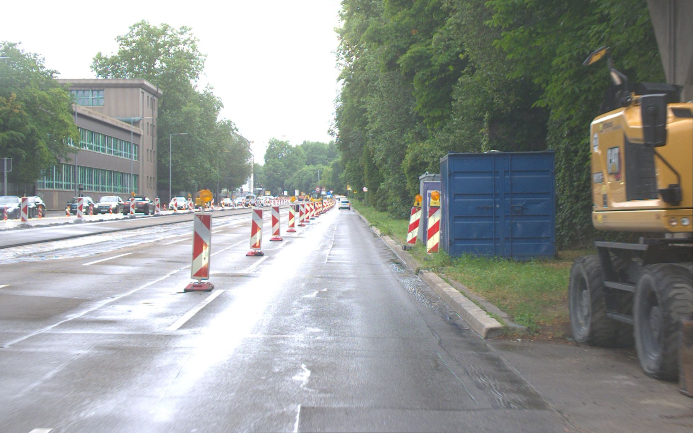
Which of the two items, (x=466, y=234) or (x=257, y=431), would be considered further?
(x=466, y=234)

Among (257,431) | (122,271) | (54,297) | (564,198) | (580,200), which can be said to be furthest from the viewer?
(580,200)

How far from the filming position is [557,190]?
26840mm

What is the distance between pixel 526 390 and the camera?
1032 cm

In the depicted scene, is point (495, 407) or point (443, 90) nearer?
point (495, 407)

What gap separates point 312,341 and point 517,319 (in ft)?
9.63

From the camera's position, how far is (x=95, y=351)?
12386mm

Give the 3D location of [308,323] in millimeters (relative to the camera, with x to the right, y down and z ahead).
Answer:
(-449, 1377, 15450)

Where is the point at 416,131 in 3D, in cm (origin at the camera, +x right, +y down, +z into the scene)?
(414, -458, 7073)

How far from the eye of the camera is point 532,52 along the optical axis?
2750 centimetres

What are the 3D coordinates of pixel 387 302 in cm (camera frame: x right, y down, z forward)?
(65, 136, 1871)

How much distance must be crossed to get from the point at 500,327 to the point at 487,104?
24.3 metres

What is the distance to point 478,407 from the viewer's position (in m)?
9.49

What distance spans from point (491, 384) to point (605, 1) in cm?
1263

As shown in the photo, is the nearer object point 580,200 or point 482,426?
point 482,426

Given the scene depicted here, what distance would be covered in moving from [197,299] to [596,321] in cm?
811

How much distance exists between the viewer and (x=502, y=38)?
28.6 meters

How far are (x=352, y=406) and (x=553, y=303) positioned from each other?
8.98 metres

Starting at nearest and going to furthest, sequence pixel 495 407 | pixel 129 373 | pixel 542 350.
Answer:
pixel 495 407 < pixel 129 373 < pixel 542 350

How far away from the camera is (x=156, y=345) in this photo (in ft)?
42.2

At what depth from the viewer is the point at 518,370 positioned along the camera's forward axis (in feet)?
37.8

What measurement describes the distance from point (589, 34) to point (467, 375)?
15063 millimetres

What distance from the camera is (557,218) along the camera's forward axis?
26.8 metres
